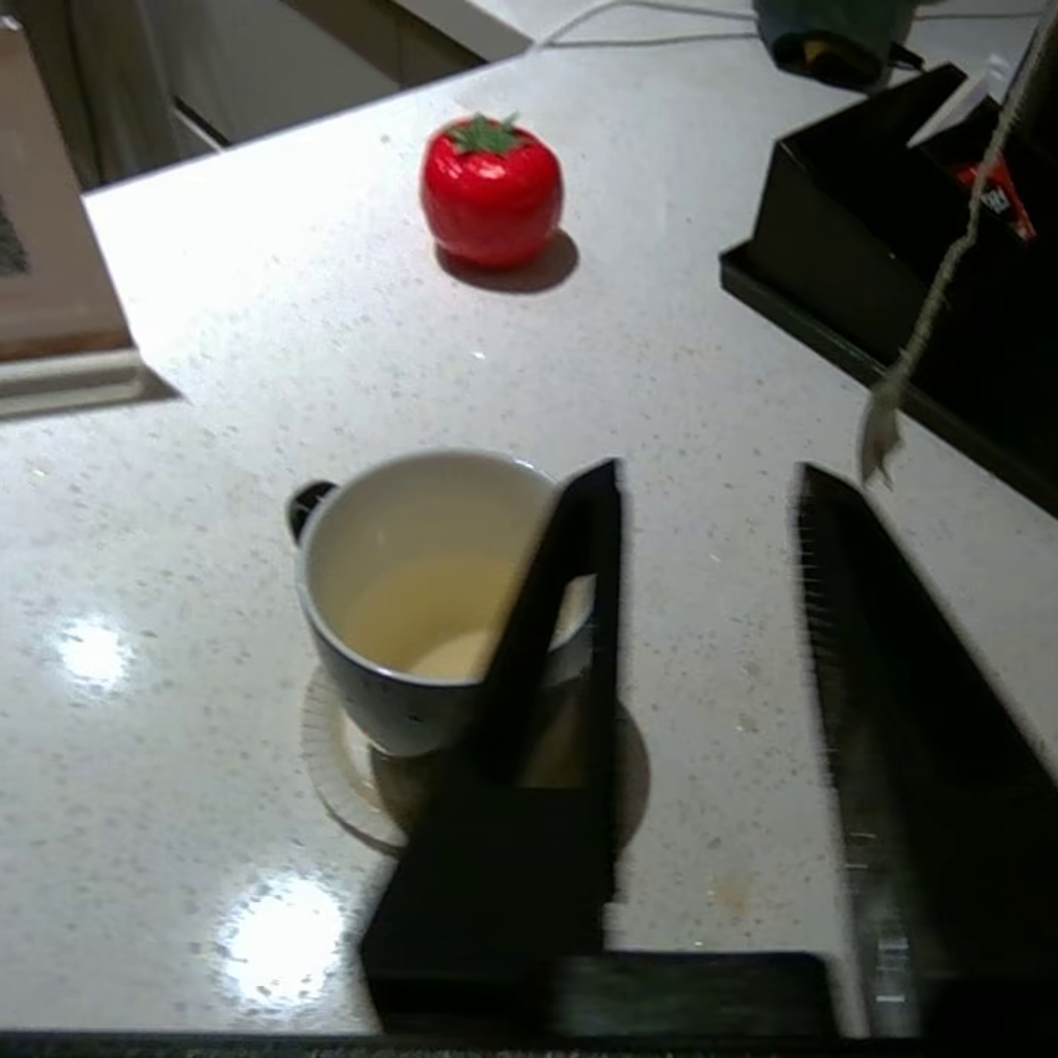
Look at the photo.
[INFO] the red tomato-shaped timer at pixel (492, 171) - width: 2.8 inches
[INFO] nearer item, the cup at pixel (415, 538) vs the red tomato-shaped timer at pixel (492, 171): the cup
